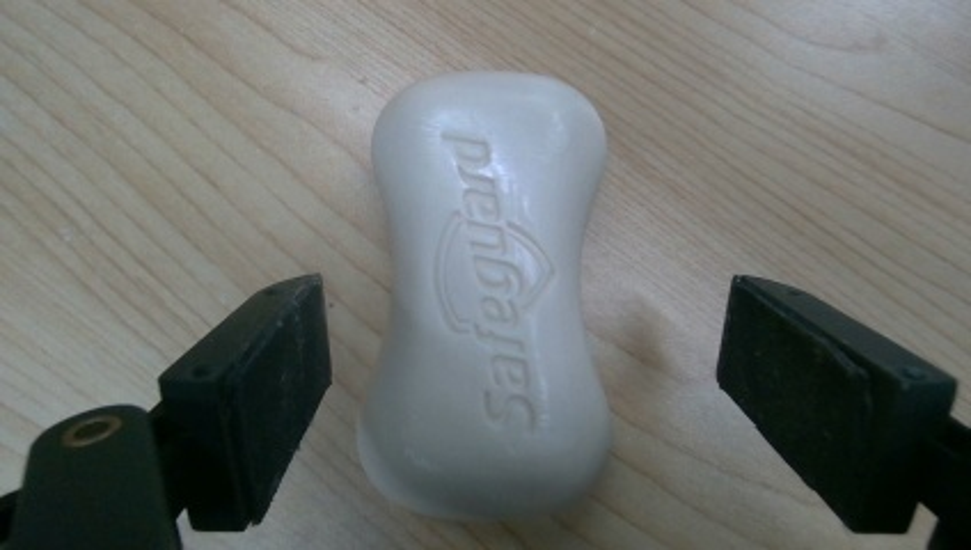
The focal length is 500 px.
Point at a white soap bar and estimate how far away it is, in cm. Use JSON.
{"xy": [484, 422], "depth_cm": 8.9}
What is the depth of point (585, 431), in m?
0.093
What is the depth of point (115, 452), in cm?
5.6
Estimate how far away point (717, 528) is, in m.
0.115
